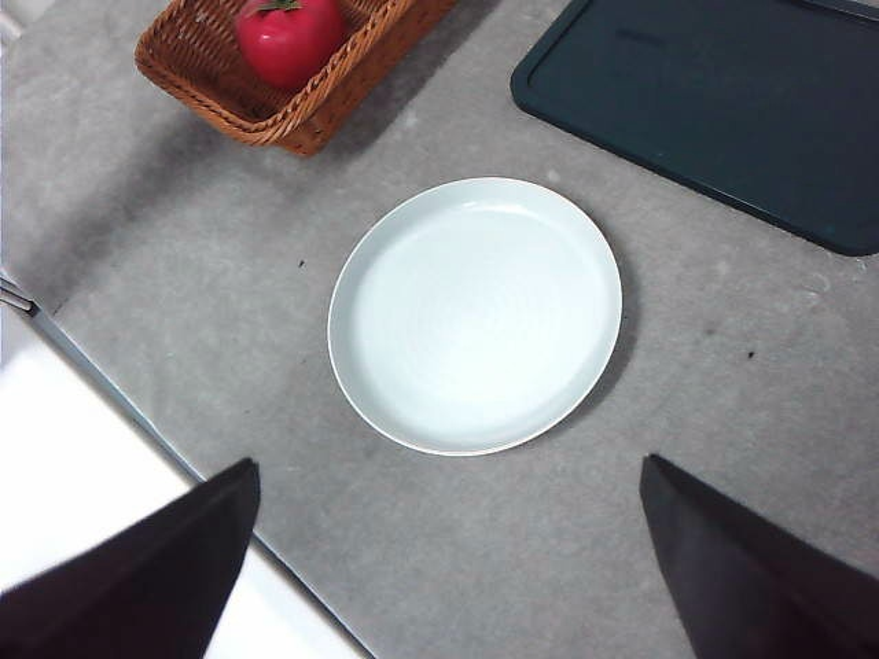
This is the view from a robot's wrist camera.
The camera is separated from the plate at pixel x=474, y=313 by 15.5in.
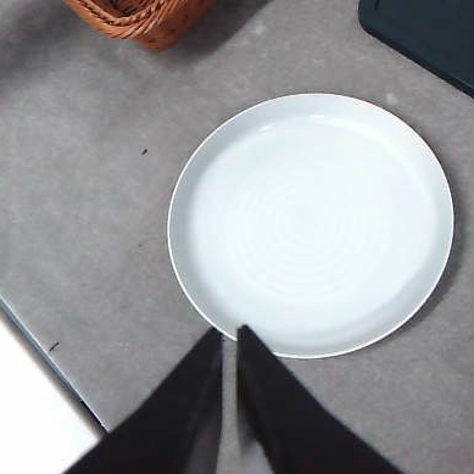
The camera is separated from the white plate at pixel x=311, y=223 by 14.7in.
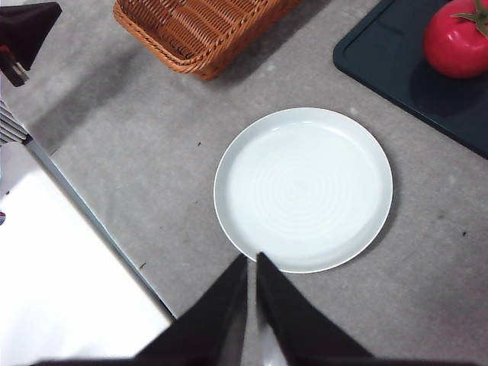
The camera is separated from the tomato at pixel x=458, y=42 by 13.1in.
